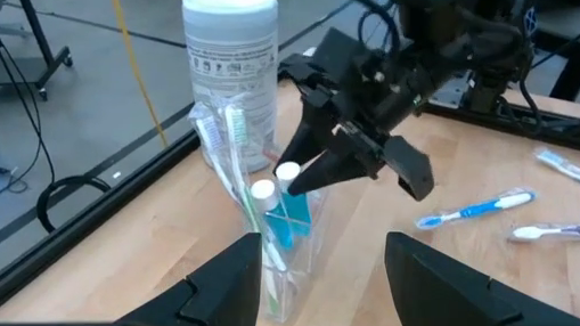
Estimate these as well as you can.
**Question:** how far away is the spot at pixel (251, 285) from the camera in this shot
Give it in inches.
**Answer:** 3.5 inches

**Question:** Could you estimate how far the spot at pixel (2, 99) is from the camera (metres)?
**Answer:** 2.376 metres

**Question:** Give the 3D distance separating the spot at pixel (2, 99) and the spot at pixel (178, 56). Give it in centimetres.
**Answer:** 122.2 centimetres

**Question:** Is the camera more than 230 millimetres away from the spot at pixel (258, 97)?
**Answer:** Yes

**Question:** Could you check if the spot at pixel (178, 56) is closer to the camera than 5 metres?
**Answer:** Yes

